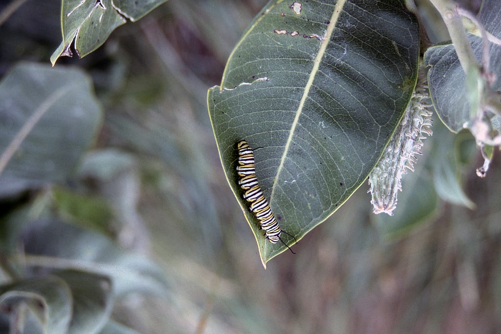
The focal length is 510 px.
> If I'm looking through this camera, how far away is the milkweed seed pod?
~8.1 inches
> how much deeper in the frame is the gray-green leaf @ <92, 257> than the spot at <272, 53>
~5.6 inches
> Guess how far the spot at <275, 229> is from the lens.
~8.2 inches
> Guess how far the spot at <28, 154> is from the lens.
~12.6 inches
> In this picture, how far from the camera is the spot at <261, 196>?
~8.3 inches
